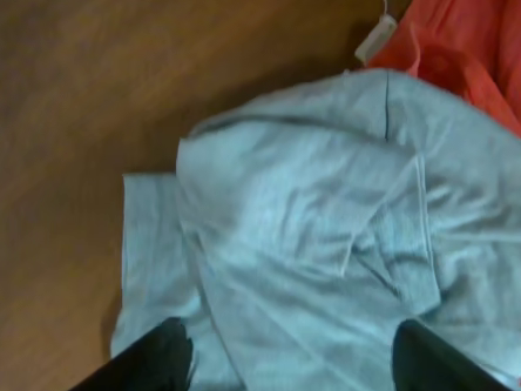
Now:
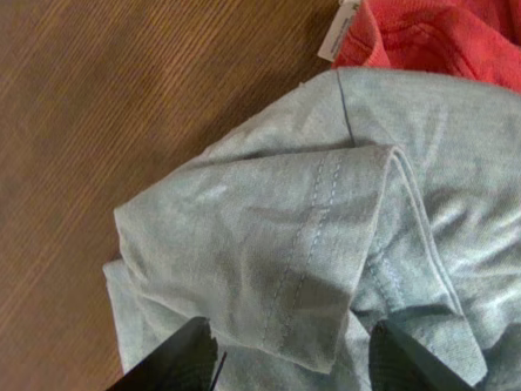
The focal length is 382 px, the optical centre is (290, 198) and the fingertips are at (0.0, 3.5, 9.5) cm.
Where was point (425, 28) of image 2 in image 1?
[444, 61]
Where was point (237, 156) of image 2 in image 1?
[291, 116]
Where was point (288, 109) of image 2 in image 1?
[343, 87]
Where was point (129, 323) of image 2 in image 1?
[140, 231]
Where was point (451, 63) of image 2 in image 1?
[458, 90]
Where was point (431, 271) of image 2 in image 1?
[419, 227]
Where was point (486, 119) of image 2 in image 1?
[475, 135]
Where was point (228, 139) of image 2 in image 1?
[285, 96]
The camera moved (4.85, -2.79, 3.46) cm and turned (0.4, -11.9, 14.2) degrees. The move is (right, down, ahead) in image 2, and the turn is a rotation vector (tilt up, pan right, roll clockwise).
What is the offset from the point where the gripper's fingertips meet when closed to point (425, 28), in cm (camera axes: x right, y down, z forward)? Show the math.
Same point in image 1: (444, 61)
Lens distortion: small
Without the rotation = (444, 61) rotated by (-0.4, 11.9, -14.2) degrees = (500, 3)
Shift in x = 500 - 425 = 75 px
Pixels from centre = 500 - 290 = 210 px
Depth = (focal length * move right - pixels from centre * move ahead) / shift = (382 * 4.85 - 210 * 3.46) / 75 = (1852.7 - 726.6) / 75 = 1126.1 / 75 = 15.0 cm
Right of the camera = (x - centre x) * depth / focal length = (425 - 290) * 15.0 / 382 = 5.3 cm
Down from the camera = (y - centre y) * depth / focal length = (28 - 198) * 15.0 / 382 = -6.7 cm
Offset = (right, down, depth) - fingertips = (5.3, -6.7, 15.0) - (0.0, 3.5, 9.5) = (5.3, -10.2, 5.5) cm
Would closing now pinch that exact spot? no
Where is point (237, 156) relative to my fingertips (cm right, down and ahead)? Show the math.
Same point in image 1: (291, 116)
Lens distortion: small
Without the rotation = (291, 116) rotated by (-0.4, 11.9, -14.2) degrees = (350, 110)
Shift in x = 350 - 237 = 113 px
Pixels from centre = 350 - 290 = 60 px
Depth = (focal length * move right - pixels from centre * move ahead) / shift = (382 * 4.85 - 60 * 3.46) / 113 = (1852.7 - 207.6) / 113 = 1645.1 / 113 = 14.6 cm
Right of the camera = (x - centre x) * depth / focal length = (237 - 290) * 14.6 / 382 = -2.0 cm
Down from the camera = (y - centre y) * depth / focal length = (156 - 198) * 14.6 / 382 = -1.6 cm
Offset = (right, down, depth) - fingertips = (-2.0, -1.6, 14.6) - (0.0, 3.5, 9.5) = (-2.0, -5.1, 5.1) cm
Would closing now pinch that exact spot? no
